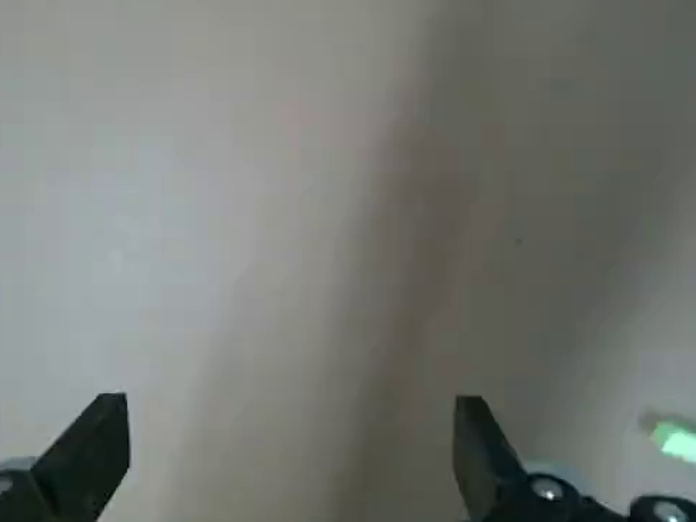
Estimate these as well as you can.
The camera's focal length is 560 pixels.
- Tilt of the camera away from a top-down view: 12 deg
